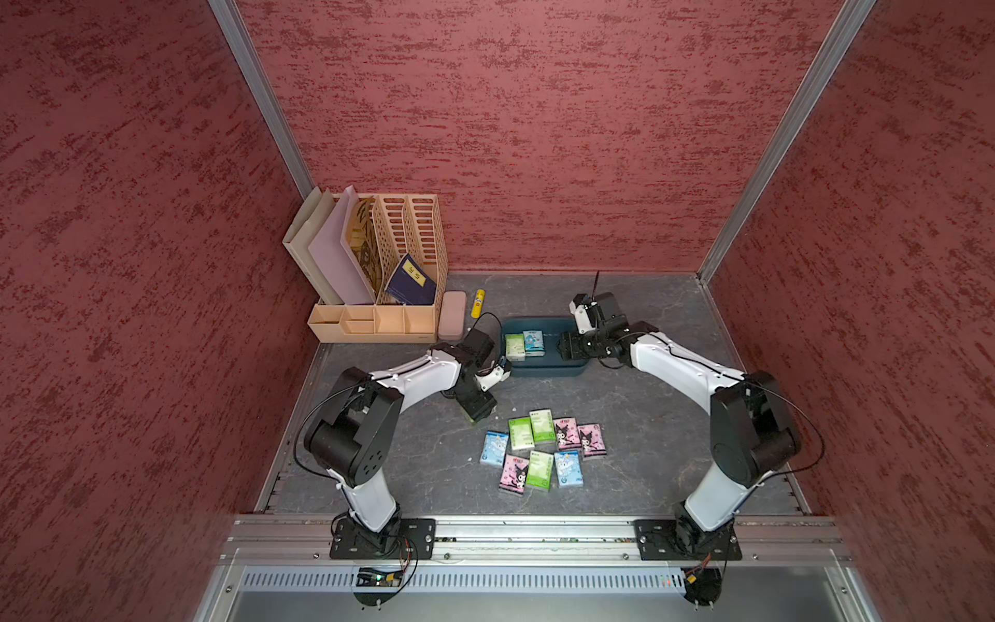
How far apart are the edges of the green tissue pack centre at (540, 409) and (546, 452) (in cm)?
9.7
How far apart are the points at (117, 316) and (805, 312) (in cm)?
127.9
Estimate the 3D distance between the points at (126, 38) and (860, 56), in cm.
124.9
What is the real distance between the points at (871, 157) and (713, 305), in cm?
59.2
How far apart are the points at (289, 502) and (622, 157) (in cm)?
111.5
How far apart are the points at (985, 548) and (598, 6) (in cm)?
106.4
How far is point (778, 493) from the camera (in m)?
0.826
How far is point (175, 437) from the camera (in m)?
0.633
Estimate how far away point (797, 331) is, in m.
0.882
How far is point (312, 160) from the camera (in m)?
0.972
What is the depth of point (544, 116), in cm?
87.6
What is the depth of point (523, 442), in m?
0.858
